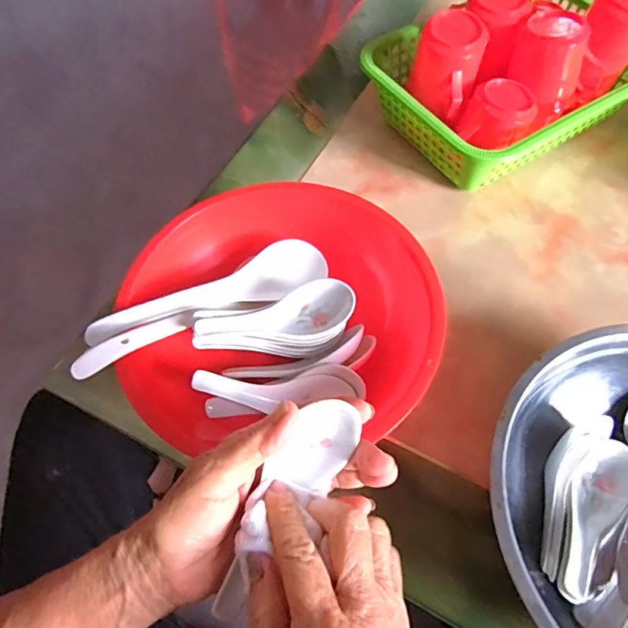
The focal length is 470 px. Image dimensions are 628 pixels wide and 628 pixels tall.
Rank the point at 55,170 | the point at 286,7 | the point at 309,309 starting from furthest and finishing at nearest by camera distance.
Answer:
the point at 286,7
the point at 55,170
the point at 309,309

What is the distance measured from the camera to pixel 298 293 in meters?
0.393

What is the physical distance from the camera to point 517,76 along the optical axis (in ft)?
1.637

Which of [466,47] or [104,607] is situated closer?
[104,607]

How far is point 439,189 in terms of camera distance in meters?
0.520

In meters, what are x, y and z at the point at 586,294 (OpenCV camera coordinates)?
(0.263, -0.019, 0.450)

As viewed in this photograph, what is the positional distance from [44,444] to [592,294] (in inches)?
22.05

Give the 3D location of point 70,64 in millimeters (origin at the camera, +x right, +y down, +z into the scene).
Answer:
(-758, -777, 1454)

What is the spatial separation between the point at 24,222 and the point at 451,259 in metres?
1.180

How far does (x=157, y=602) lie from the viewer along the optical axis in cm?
24.3

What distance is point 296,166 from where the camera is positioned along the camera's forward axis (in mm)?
543

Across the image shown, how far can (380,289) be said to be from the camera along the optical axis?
1.332ft

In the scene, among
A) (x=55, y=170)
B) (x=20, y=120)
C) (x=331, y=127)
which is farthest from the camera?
(x=20, y=120)

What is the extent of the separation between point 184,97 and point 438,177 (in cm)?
114.9

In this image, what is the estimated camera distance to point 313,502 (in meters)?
0.255

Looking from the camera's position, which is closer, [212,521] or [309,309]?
[212,521]

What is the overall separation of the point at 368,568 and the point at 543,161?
1.608ft

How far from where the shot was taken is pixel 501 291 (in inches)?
17.96

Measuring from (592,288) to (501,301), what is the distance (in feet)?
0.298

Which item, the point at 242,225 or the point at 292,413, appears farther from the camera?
the point at 242,225

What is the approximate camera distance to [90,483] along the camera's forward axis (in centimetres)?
48.1

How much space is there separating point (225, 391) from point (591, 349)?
28.0 centimetres

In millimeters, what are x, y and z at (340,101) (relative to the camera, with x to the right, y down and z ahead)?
(33, -271, 595)
